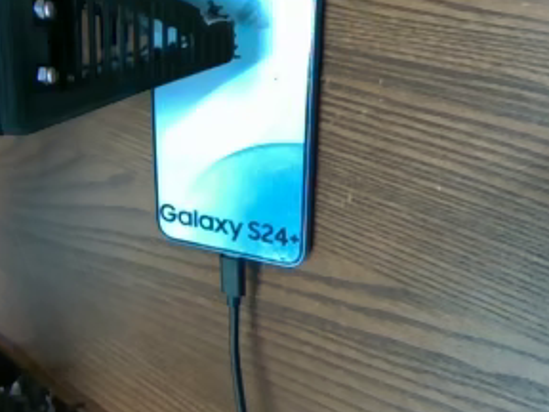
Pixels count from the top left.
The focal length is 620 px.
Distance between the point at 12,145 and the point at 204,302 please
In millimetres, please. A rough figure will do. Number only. 189
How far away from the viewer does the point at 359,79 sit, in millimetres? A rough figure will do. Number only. 237
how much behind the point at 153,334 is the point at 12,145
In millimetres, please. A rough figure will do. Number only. 57
